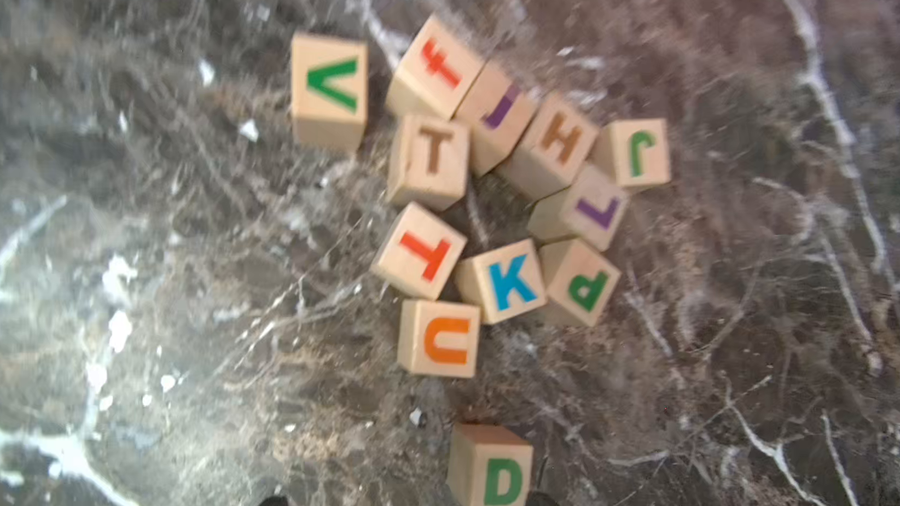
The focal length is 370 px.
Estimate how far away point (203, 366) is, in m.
0.167
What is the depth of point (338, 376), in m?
0.179
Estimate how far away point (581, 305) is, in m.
0.172
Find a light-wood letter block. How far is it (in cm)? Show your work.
Pixel: (491, 455)
Edge pixels: (448, 466), (530, 474)
Size in the image = √((530 − 448)² + (474 − 466)²) = 82 px
Actual size ≈ 3.8 cm
Distance from the camera = focal length × actual size ÷ size in the image = 370 × 3.8 ÷ 82 = 17.1 cm
